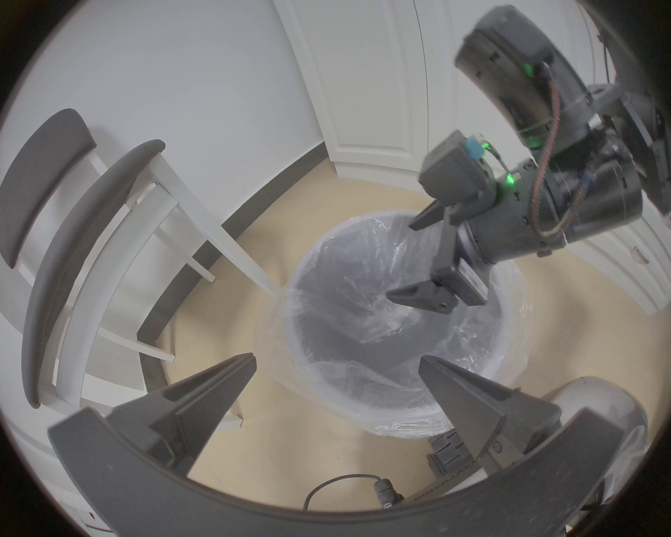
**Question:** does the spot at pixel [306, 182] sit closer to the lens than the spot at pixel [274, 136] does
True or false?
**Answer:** False.

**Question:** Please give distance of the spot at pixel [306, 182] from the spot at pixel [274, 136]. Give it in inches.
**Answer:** 10.2 inches.

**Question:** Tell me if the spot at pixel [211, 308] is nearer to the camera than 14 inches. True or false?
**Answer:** False.

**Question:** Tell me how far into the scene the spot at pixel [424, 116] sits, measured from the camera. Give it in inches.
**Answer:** 14.1 inches.

